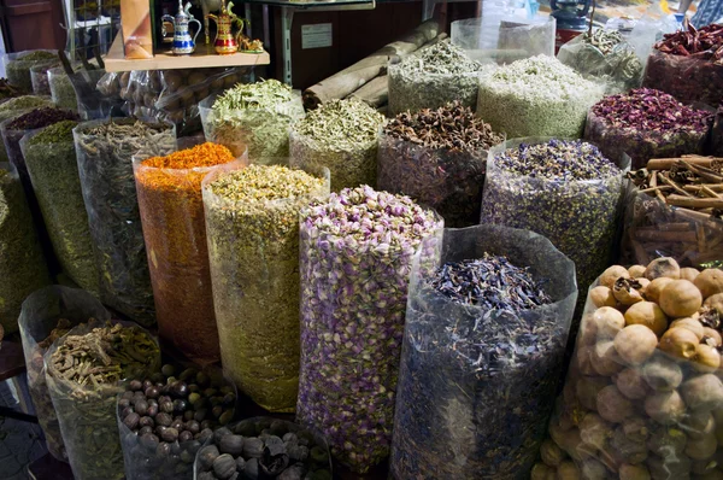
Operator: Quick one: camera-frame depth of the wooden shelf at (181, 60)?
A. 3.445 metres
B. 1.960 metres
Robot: B.
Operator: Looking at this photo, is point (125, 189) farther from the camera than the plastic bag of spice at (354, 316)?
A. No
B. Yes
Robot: B.
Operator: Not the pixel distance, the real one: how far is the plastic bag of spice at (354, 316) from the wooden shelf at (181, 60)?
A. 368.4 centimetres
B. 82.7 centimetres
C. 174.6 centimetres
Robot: B.
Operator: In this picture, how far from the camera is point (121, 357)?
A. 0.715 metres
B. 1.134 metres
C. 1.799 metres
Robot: C.
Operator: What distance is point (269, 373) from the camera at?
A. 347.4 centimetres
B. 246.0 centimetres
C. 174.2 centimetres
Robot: C.
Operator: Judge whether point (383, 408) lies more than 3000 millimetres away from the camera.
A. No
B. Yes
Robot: A.
